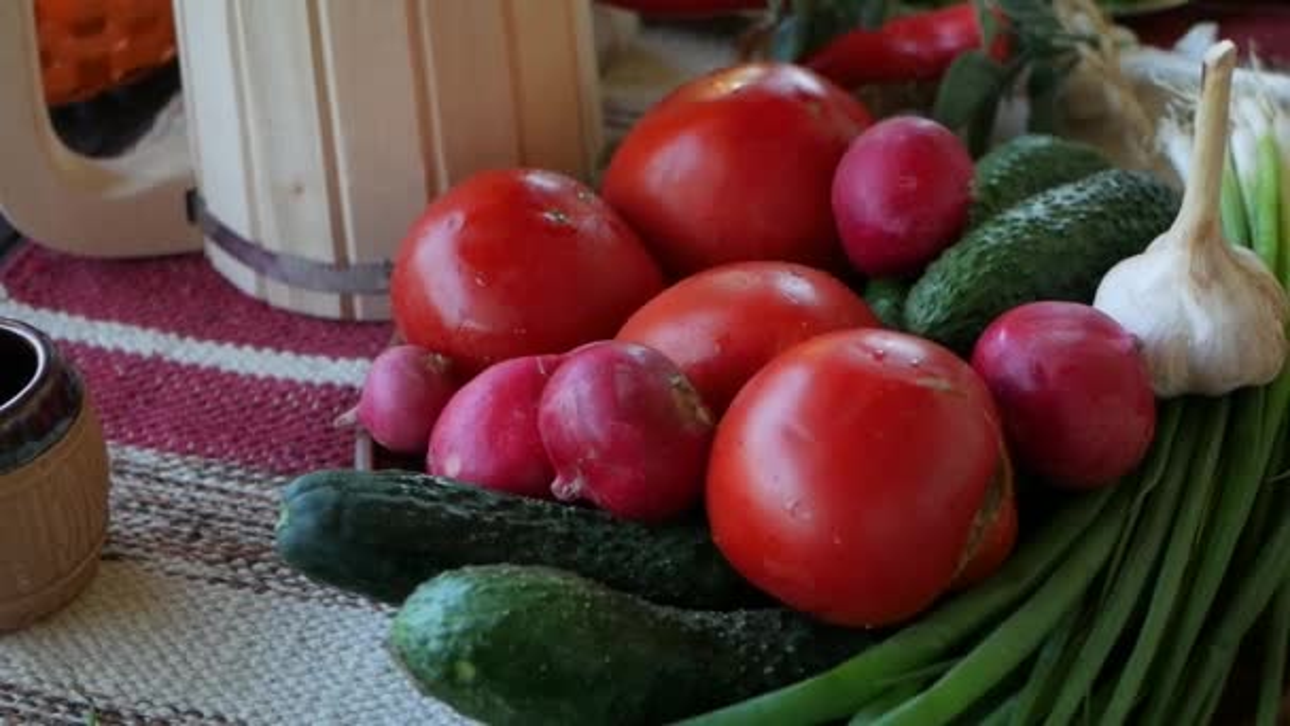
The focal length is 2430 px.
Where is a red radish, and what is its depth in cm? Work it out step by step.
Pixel: (1068, 391)
Edge pixels: (1010, 310), (1127, 472)
Apparent size = sqrt((1127 - 1010)^2 + (472 - 310)^2) = 200 px
True size ≈ 5.0 cm
Distance = focal length * true size / apparent size = 2430 * 5.0 / 200 = 60.8 cm
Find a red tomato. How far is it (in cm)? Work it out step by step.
Pixel: (853, 474)
Edge pixels: (769, 593), (945, 349)
Apparent size = sqrt((945 - 769)^2 + (593 - 349)^2) = 301 px
True size ≈ 7.1 cm
Distance = focal length * true size / apparent size = 2430 * 7.1 / 301 = 57.3 cm
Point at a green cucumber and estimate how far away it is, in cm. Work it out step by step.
Pixel: (484, 531)
Edge pixels: (281, 519), (764, 599)
Apparent size = sqrt((764 - 281)^2 + (599 - 519)^2) = 490 px
True size ≈ 12.2 cm
Distance = focal length * true size / apparent size = 2430 * 12.2 / 490 = 60.5 cm
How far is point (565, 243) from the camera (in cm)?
68.4
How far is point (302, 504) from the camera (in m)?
0.595
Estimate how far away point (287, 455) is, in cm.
72.6
